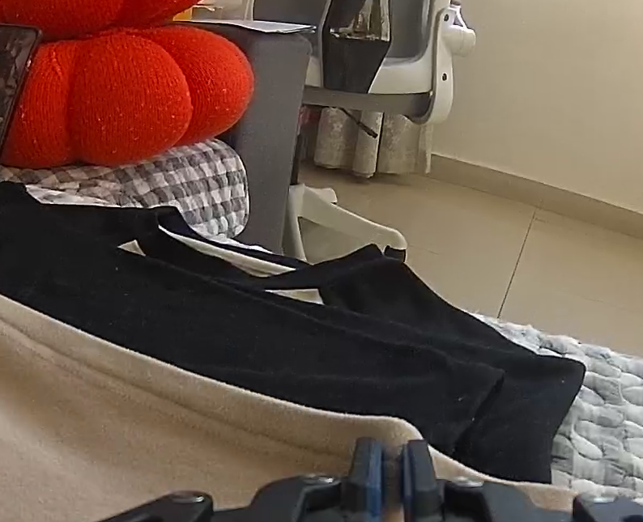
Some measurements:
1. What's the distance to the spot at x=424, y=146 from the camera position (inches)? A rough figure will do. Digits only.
82
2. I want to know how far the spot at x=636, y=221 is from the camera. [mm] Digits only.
1961
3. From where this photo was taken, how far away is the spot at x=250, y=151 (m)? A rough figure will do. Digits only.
0.84
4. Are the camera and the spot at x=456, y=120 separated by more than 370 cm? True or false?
False
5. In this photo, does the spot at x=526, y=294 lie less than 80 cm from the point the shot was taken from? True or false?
False
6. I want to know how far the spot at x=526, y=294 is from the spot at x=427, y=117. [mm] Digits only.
532
